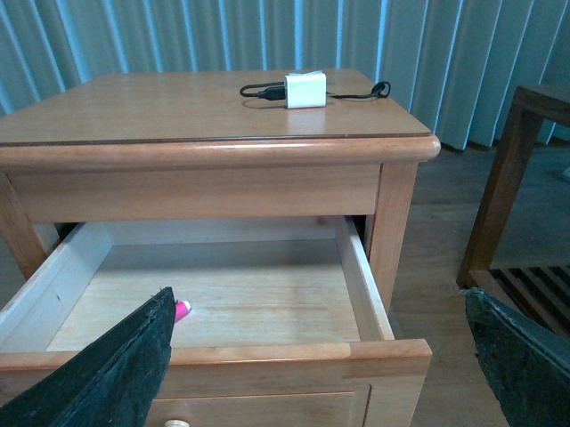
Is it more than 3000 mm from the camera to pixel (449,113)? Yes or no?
no
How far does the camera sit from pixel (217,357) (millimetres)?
239 mm
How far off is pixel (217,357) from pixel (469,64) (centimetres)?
155.6 cm
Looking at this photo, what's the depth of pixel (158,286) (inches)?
17.9 in
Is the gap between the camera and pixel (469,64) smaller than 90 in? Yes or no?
yes
